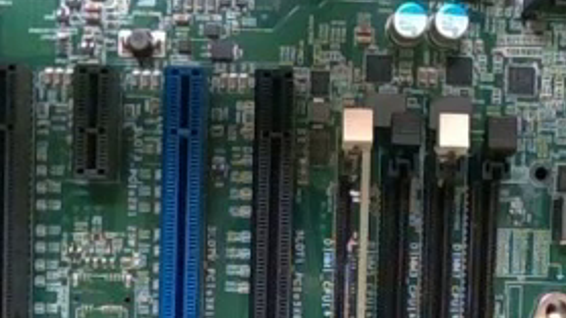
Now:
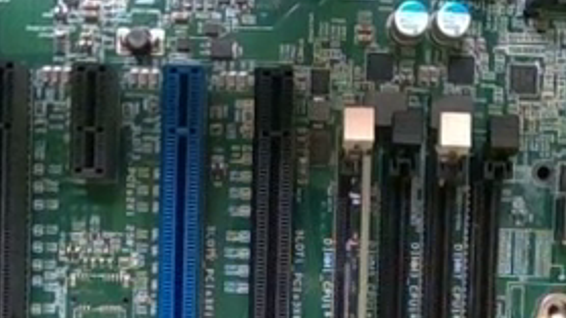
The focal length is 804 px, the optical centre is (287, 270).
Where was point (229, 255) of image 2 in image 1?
[230, 255]
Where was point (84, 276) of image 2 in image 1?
[86, 276]
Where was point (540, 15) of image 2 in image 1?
[538, 17]
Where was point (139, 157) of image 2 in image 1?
[141, 158]
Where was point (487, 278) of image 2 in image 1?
[486, 277]
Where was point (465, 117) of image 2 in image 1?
[463, 118]
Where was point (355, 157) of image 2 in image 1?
[354, 158]
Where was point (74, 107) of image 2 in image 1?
[76, 108]
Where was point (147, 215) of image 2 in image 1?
[149, 215]
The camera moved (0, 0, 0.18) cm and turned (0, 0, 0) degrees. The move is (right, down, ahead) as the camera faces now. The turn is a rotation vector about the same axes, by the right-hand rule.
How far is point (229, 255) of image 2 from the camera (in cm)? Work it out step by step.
Match in image 1: (230, 255)
Lens distortion: small
Without the rotation = (230, 255) rotated by (0, 0, 0) degrees = (230, 255)
Parallax in x = 230 - 229 = 1 px, too small to triangulate
Estimated depth ~ 18.7 cm
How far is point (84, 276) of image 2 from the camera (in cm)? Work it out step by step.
Match in image 1: (86, 276)
Lens distortion: small
Without the rotation = (86, 276) rotated by (0, 0, 0) degrees = (86, 276)
Parallax in x = 86 - 84 = 2 px, too small to triangulate
Estimated depth ~ 18.7 cm
